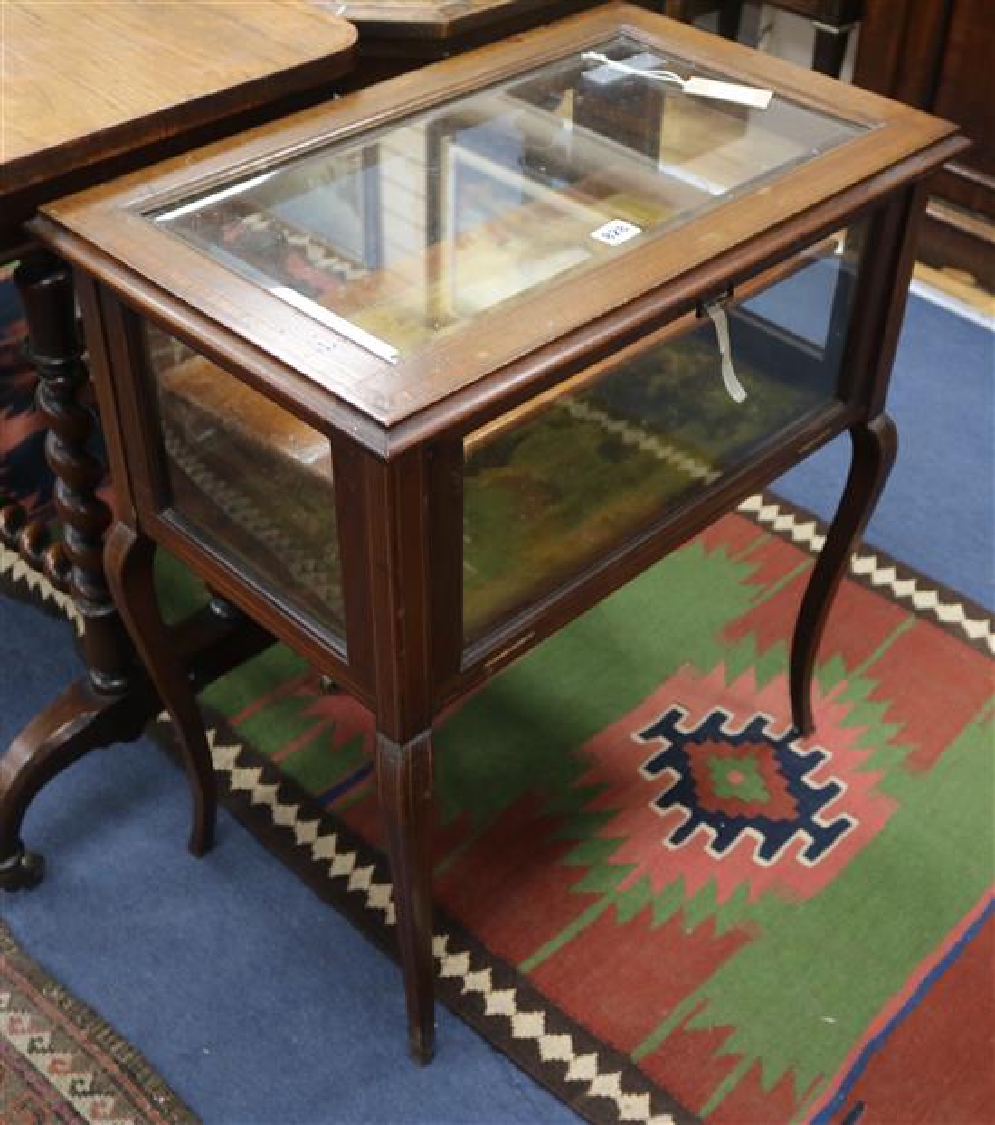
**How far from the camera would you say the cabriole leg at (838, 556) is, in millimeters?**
2339 mm

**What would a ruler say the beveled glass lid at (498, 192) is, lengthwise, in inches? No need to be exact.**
23 in

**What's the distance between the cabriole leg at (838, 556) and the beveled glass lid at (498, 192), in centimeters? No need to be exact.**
58 cm

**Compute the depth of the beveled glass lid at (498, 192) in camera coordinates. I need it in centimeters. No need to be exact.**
198 cm

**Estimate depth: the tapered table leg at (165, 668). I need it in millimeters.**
2191 mm

